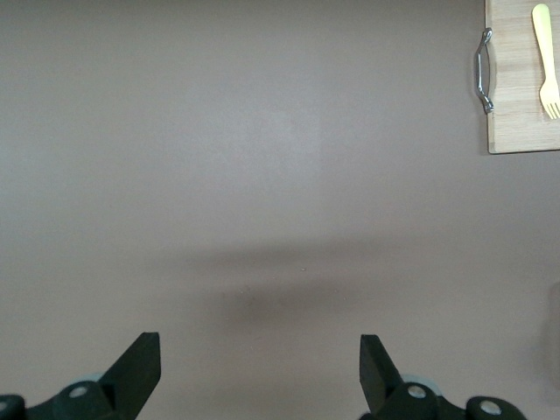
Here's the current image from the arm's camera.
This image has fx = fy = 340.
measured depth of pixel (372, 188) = 50.8 centimeters.
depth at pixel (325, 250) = 51.4 centimeters.
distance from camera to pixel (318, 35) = 49.1 centimeters.
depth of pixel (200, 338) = 52.2 centimeters.
